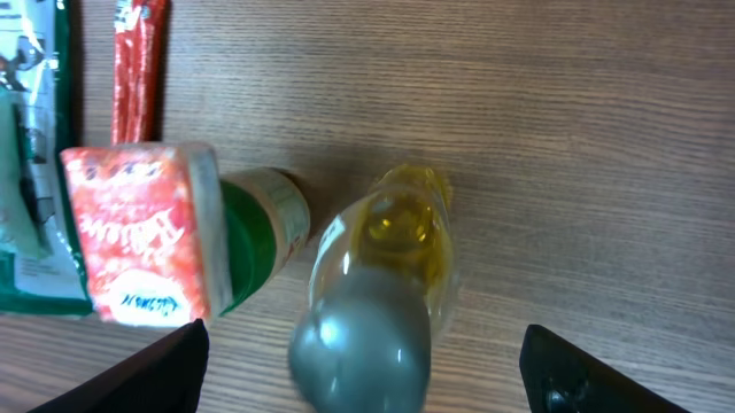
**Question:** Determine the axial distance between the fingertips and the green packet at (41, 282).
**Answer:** 16.2cm

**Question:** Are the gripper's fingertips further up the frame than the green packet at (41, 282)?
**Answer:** no

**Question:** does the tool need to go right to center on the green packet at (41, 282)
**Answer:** no

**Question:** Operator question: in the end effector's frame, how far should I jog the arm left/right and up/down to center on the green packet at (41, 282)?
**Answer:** left: 25.1cm and down: 10.3cm

